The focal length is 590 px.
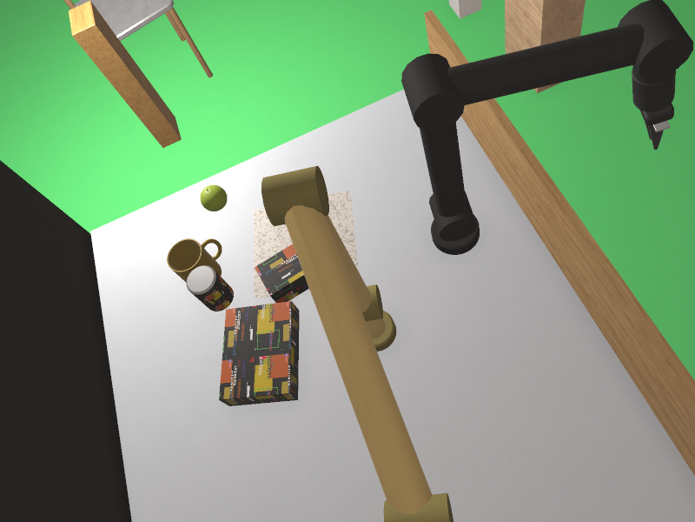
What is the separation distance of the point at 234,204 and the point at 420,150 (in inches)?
20.14

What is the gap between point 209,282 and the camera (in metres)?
1.335

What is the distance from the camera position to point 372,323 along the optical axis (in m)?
1.189

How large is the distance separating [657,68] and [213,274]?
963 millimetres

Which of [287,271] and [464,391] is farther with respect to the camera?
[287,271]

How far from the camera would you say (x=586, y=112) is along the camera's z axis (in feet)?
7.937

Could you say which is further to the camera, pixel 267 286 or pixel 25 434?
pixel 267 286

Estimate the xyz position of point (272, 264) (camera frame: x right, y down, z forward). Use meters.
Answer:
(-0.176, 0.009, 1.370)

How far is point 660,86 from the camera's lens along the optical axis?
100.0cm

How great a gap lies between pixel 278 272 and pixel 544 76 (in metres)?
0.711

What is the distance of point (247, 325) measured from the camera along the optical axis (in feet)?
4.333

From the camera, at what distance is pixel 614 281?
1.025m

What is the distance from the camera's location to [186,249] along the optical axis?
1.438 m

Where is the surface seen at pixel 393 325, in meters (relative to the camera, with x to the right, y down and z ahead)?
(0.100, 0.140, 1.265)

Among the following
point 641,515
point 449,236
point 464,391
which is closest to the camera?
point 641,515

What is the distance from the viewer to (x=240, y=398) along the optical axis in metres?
1.251

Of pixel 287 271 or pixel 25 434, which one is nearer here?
pixel 25 434

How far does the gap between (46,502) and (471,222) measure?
0.966 meters

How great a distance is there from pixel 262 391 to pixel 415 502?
629 millimetres

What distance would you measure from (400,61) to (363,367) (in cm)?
237.1

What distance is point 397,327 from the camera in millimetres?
1296

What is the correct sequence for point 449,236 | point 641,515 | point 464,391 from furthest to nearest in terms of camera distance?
point 449,236 → point 464,391 → point 641,515

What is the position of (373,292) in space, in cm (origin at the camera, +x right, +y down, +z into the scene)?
(5.0, 6.1, 113.2)
